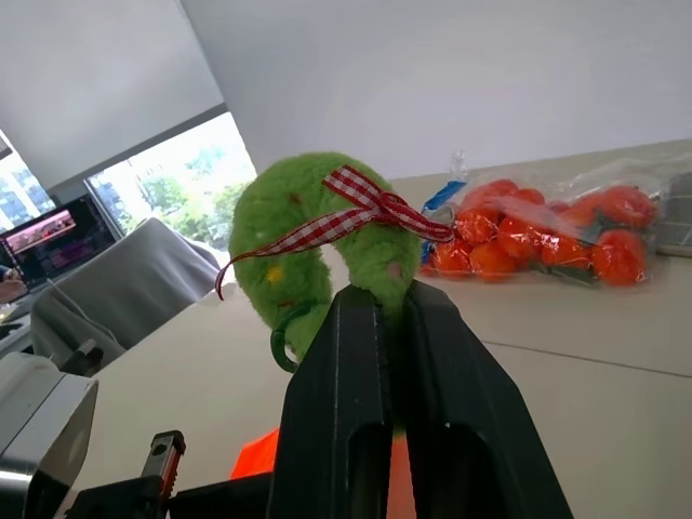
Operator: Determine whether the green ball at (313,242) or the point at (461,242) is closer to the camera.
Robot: The nearer one is the green ball at (313,242).
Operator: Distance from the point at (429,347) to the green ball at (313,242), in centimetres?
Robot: I'd say 4.0 centimetres.
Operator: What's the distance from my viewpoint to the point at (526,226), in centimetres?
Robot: Around 37.2 centimetres.
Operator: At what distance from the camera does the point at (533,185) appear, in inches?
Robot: It's about 17.5 inches away.
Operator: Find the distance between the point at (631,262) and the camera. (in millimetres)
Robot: That's 319 millimetres.
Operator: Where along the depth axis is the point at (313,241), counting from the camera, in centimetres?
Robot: It's 9.8 centimetres away.
